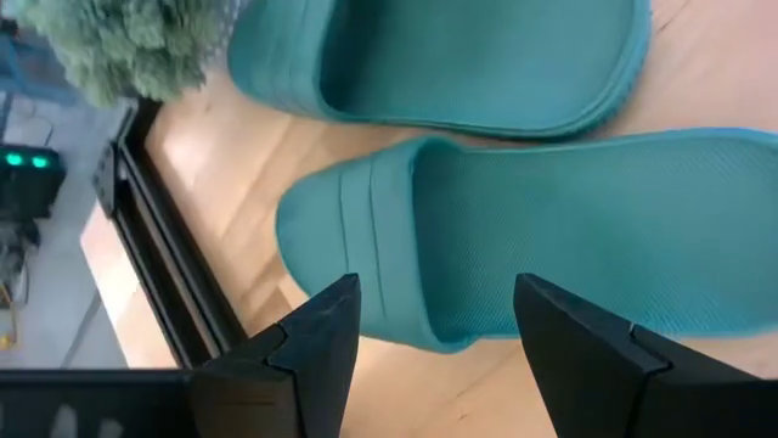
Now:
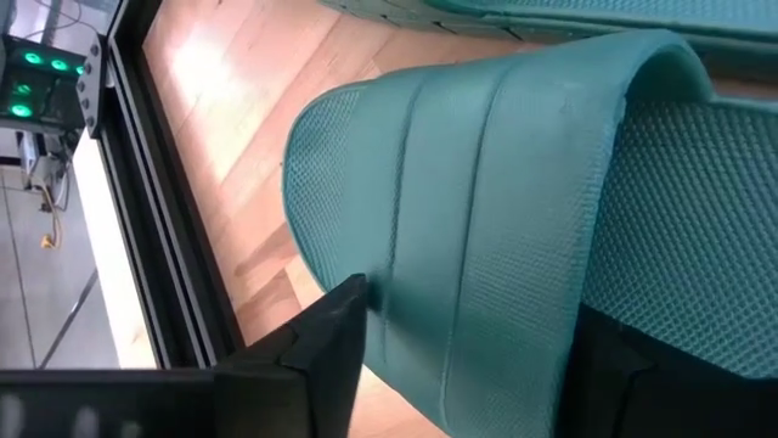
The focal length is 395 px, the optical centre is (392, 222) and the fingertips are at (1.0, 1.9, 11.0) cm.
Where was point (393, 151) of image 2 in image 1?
[336, 211]
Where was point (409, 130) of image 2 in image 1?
[341, 199]
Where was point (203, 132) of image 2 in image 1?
[203, 203]
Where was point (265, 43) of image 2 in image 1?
[244, 136]
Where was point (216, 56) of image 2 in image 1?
[208, 148]
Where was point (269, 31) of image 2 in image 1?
[247, 128]
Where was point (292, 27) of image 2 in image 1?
[263, 124]
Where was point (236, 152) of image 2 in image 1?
[231, 214]
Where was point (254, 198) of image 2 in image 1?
[248, 243]
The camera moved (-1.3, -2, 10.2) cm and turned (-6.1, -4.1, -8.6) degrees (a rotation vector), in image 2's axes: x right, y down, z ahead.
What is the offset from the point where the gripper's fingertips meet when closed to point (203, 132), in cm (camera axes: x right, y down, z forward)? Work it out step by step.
Same point in image 1: (203, 203)
Lens distortion: small
With the camera's turn undone = (203, 203) rotated by (6.1, 4.1, 8.6) degrees = (242, 136)
Shift in x = 242 − 203 = 39 px
Pixels from centre = 242 − 392 = -150 px
Depth = (focal length × move right − pixels from centre × move ahead) / shift = (395 × (-1.3) − (-150) × 10.2) / 39 = (-513.5 − (-1530)) / 39 = 1016.5 / 39 = 26.1 cm
Right of the camera = (x − centre x) × depth / focal length = (203 − 392) × 26.1 / 395 = -12.5 cm
Down from the camera = (y − centre y) × depth / focal length = (132 − 222) × 26.1 / 395 = -5.9 cm
Offset = (right, down, depth) − fingertips = (-12.5, -5.9, 26.1) − (1.0, 1.9, 11.0) = (-13.5, -7.8, 15.1) cm
Would closing now pinch that exact spot? no
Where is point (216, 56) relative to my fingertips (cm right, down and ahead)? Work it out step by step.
Same point in image 1: (208, 148)
Lens distortion: small
With the camera's turn undone = (208, 148) rotated by (6.1, 4.1, 8.6) degrees = (253, 81)
Shift in x = 253 − 216 = 37 px
Pixels from centre = 253 − 392 = -139 px
Depth = (focal length × move right − pixels from centre × move ahead) / shift = (395 × (-1.3) − (-139) × 10.2) / 37 = (-513.5 − (-1417.8)) / 37 = 904.3 / 37 = 24.4 cm
Right of the camera = (x − centre x) × depth / focal length = (216 − 392) × 24.4 / 395 = -10.9 cm
Down from the camera = (y − centre y) × depth / focal length = (56 − 222) × 24.4 / 395 = -10.3 cm
Offset = (right, down, depth) − fingertips = (-10.9, -10.3, 24.4) − (1.0, 1.9, 11.0) = (-11.9, -12.2, 13.4) cm
Would closing now pinch that exact spot? no
